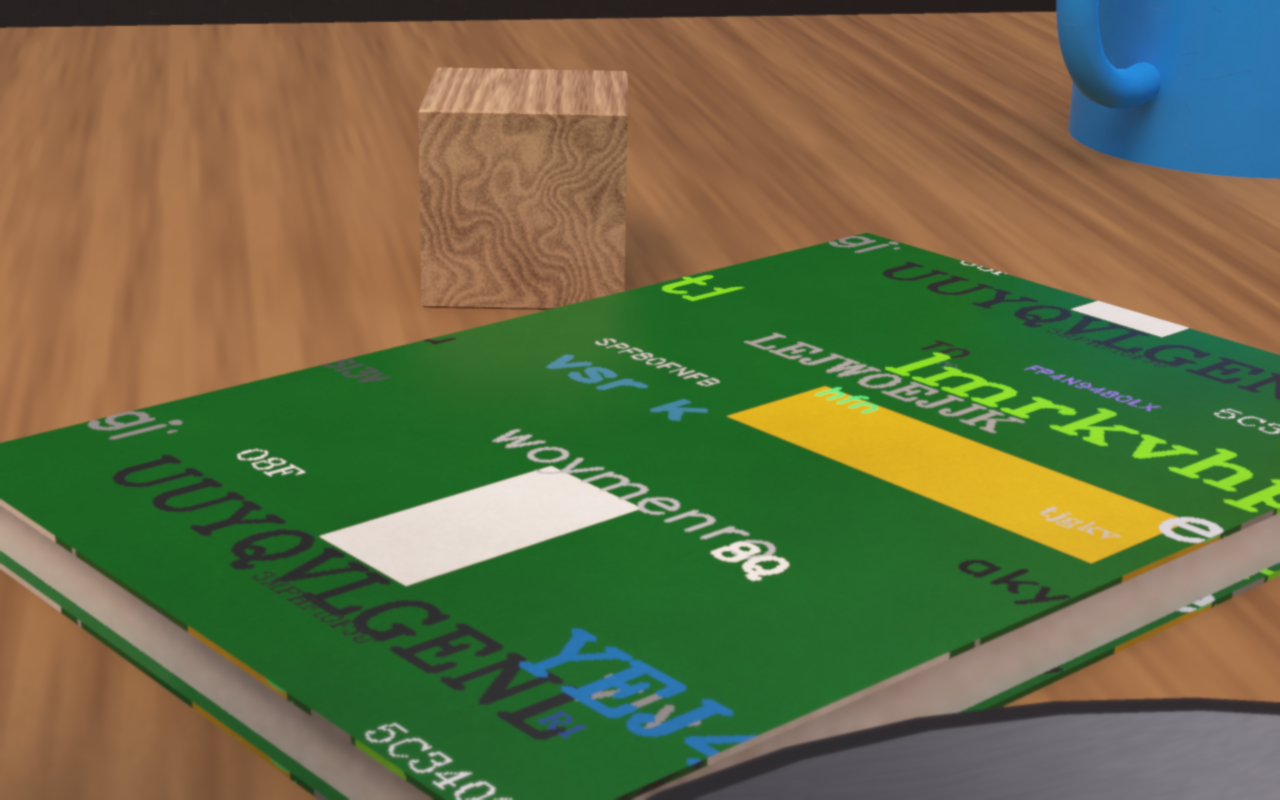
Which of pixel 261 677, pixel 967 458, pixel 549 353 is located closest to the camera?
pixel 261 677

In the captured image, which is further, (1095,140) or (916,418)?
(1095,140)

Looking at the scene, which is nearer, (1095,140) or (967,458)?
(967,458)

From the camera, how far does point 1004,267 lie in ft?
1.52

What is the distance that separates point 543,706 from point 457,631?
0.02m

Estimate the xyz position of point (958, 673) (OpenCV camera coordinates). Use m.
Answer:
(0.040, 0.035, 0.270)

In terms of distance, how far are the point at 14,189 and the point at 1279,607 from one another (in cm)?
32.3

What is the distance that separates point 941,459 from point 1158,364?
0.06 meters

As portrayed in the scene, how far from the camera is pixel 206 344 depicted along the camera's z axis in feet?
1.33

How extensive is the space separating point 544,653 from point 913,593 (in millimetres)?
51

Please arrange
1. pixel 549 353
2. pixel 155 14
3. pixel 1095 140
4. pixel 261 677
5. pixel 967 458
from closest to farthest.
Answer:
pixel 261 677 < pixel 967 458 < pixel 549 353 < pixel 1095 140 < pixel 155 14

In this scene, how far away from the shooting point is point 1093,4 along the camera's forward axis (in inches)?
20.33

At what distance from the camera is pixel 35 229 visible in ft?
1.56

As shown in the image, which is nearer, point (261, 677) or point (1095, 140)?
point (261, 677)

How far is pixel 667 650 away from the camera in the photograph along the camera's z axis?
0.865 ft

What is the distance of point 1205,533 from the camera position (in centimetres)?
30.1

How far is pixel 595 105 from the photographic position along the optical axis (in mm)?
420

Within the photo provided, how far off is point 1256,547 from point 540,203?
16.5 centimetres

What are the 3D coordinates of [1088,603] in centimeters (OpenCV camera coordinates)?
(6.0, 2.7, 28.6)

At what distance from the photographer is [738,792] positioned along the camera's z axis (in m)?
0.21

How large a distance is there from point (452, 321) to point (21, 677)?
6.20 inches

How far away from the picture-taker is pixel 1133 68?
1.781ft

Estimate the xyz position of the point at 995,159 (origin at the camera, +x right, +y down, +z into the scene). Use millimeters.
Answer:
(92, -63, 556)
